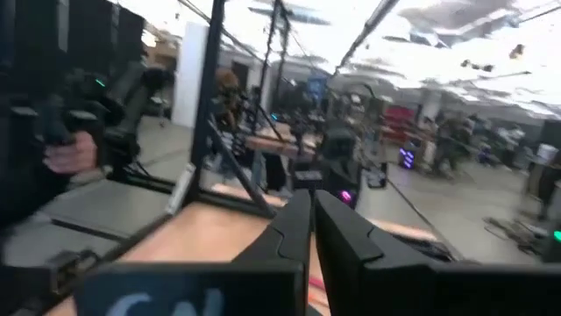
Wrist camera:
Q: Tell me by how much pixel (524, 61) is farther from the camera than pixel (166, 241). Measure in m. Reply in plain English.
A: Close to 3.48 meters.
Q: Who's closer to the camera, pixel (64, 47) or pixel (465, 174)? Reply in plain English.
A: pixel (64, 47)
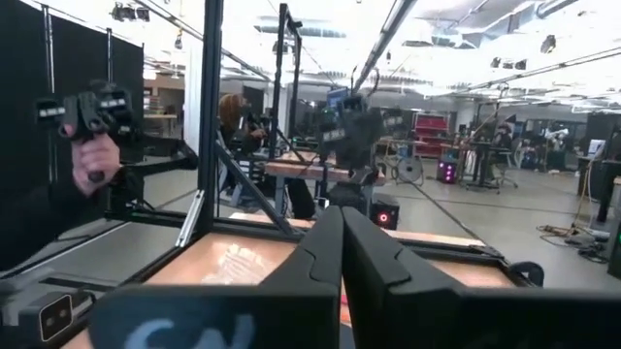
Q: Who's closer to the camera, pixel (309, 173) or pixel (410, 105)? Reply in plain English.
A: pixel (309, 173)
